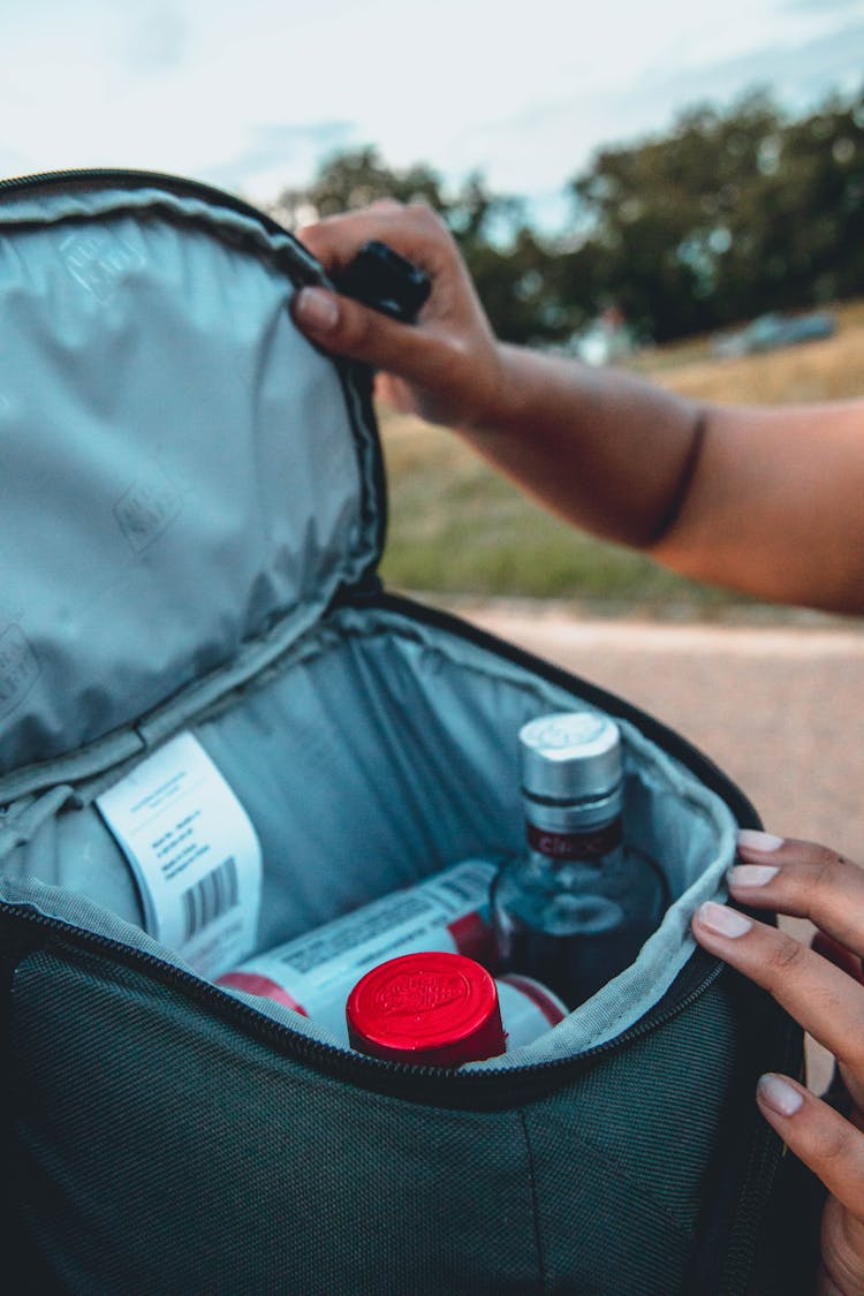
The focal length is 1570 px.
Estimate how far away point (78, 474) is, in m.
0.556
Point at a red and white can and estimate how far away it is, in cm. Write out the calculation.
Pixel: (374, 942)
Endpoints: (217, 984), (489, 893)
Span in the image = sqrt((489 - 217)**2 + (984 - 893)**2) = 287 px
True span ~ 11.2 cm
Distance from the camera = focal length * true span / span in the image = 1570 * 11.2 / 287 = 61.3 cm
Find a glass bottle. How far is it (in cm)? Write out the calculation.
Pixel: (574, 862)
Endpoints: (574, 712), (574, 1007)
Span in the image = 1007 - 712 = 295 px
True span ~ 11.3 cm
Distance from the camera = focal length * true span / span in the image = 1570 * 11.3 / 295 = 60.1 cm
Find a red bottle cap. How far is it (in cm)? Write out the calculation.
Pixel: (426, 1012)
Endpoints: (346, 1008), (500, 1014)
Span in the image = sqrt((500 - 346)**2 + (1014 - 1008)**2) = 154 px
True span ~ 4.9 cm
Distance from the camera = focal length * true span / span in the image = 1570 * 4.9 / 154 = 50.0 cm
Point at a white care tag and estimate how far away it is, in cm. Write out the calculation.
Pixel: (189, 856)
Endpoints: (156, 752), (226, 967)
Span in the image = sqrt((226 - 156)**2 + (967 - 752)**2) = 226 px
True span ~ 8.9 cm
Distance from the camera = focal length * true span / span in the image = 1570 * 8.9 / 226 = 61.8 cm
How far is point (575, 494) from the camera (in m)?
0.834
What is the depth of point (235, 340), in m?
0.602
